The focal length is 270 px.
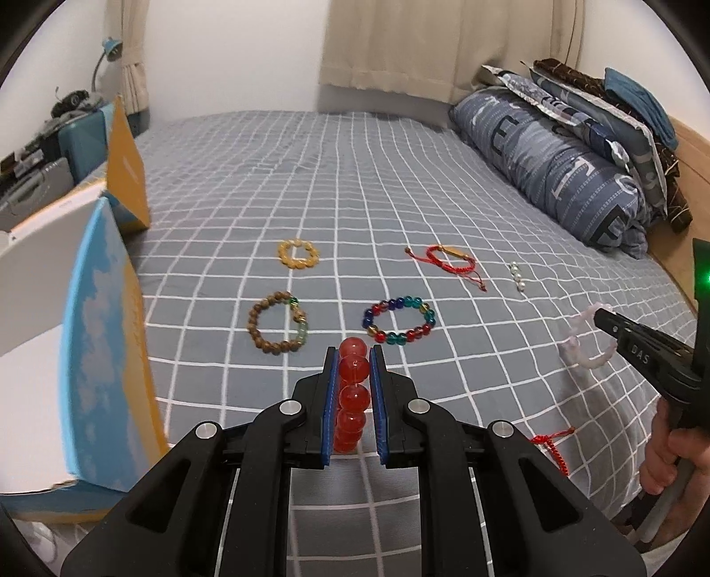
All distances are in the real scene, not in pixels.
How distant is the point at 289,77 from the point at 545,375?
1.26 metres

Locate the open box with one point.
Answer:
(107, 311)

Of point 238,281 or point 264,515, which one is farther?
point 238,281

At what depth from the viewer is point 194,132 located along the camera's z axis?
78.2cm

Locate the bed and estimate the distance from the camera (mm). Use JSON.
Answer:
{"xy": [400, 178], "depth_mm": 618}

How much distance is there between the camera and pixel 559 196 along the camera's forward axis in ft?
1.74

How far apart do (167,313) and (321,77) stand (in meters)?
1.01

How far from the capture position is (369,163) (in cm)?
67.6

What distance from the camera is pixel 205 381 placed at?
190mm

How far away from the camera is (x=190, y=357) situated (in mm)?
202

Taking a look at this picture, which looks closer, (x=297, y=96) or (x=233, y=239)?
(x=233, y=239)

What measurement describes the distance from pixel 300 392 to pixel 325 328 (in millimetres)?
159

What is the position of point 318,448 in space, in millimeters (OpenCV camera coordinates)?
(-9, 40, 62)

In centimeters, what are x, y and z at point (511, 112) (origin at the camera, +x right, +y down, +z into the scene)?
(54.4, -61.5, 66.5)

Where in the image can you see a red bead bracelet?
(354, 391)

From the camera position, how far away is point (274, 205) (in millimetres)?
427

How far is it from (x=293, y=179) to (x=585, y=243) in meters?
0.73

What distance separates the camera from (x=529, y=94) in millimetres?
581

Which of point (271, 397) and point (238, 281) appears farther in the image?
point (238, 281)

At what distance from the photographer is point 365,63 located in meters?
0.78
